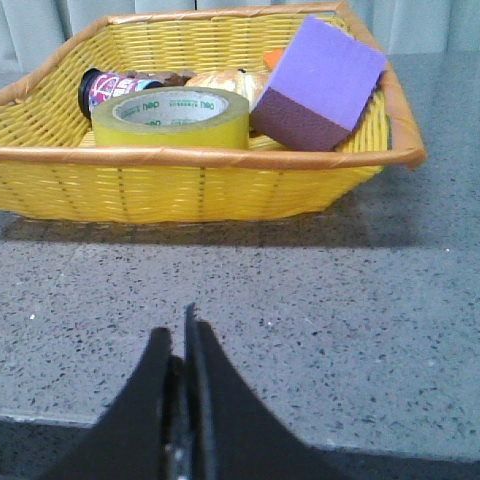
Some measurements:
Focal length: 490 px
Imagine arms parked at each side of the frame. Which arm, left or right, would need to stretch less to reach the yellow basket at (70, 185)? left
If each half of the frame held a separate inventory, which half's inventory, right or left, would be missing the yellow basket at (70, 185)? right
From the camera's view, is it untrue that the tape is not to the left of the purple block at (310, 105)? yes
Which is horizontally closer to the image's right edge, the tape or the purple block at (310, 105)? the purple block
